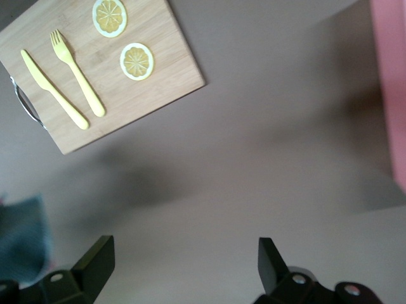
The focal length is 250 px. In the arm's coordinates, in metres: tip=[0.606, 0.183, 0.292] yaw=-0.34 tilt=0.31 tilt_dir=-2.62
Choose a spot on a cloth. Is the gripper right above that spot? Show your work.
Cloth: pixel (22, 241)
Where the gripper would land: (231, 129)
Offset right in the picture: about -0.215 m
Offset up in the picture: about -0.079 m
Picture right, in the arm's axes = (cos(yaw), sin(yaw)) = (cos(-0.34), sin(-0.34)) = (0.943, -0.333)
Picture up, in the arm's axes = (-sin(yaw), cos(yaw)) = (0.333, 0.943)
Move = offset right * picture right + offset up * picture up = -0.215 * (0.943, -0.333) + (-0.079) * (0.333, 0.943) = (-0.229, -0.003) m
Target = tip + move = (0.606, 0.183) + (-0.229, -0.003) = (0.377, 0.180) m
Length of the move = sqrt((-0.229)^2 + (-0.003)^2) = 0.229 m
Lined up (within 0.02 m)? 0.229 >= 0.02, so no
